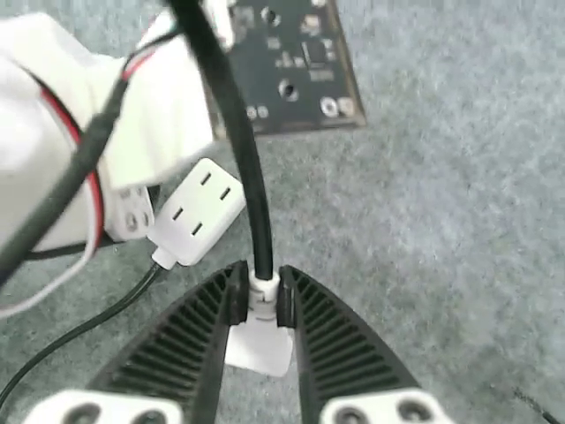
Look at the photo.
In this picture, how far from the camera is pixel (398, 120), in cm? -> 22.6 centimeters from the camera.
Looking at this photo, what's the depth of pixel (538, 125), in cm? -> Somewhere near 22.9 centimeters.
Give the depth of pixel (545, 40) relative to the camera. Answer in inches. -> Its depth is about 9.3 inches.
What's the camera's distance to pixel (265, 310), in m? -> The depth is 0.133 meters.
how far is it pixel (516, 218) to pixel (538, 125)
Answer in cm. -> 5.6 centimeters
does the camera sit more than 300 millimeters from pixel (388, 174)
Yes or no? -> no
